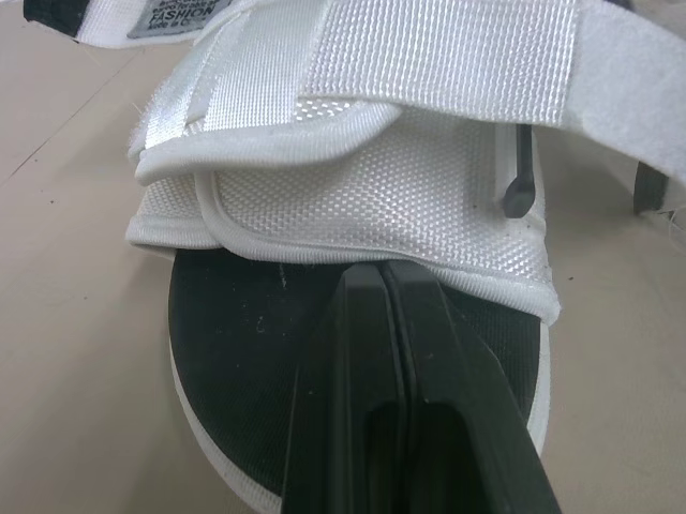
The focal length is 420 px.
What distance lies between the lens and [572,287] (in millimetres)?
129

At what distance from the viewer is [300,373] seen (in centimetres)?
6.5

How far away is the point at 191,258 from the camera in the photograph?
11.7 cm

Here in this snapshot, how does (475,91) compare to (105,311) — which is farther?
(105,311)

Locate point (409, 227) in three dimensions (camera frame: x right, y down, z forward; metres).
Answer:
(0.014, -0.007, 0.093)

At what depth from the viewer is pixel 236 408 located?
0.314ft

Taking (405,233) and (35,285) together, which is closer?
(405,233)

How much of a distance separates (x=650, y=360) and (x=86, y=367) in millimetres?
170

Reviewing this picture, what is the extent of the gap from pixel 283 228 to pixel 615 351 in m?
0.10

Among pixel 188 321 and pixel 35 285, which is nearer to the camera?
pixel 188 321

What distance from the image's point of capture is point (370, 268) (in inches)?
3.35

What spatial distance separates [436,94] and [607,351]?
83mm

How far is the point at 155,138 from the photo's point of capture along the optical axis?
109 mm

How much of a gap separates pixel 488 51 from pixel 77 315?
0.16m

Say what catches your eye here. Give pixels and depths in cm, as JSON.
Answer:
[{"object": "broad strap", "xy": [440, 48], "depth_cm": 8.9}]

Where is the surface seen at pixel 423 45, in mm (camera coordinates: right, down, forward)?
(17, -45, 89)

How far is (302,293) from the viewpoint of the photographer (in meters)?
0.10

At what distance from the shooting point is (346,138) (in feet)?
0.29
